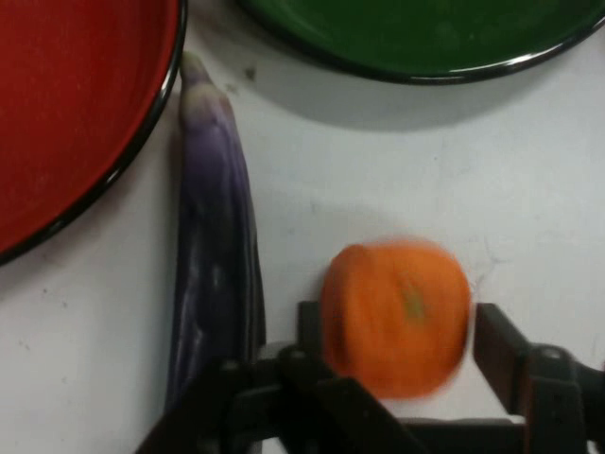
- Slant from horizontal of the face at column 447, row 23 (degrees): 5
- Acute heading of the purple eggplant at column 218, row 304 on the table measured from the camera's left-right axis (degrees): 89
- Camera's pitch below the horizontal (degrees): 77
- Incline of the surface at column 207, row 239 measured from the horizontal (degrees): 1
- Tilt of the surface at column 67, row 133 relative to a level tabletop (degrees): 3
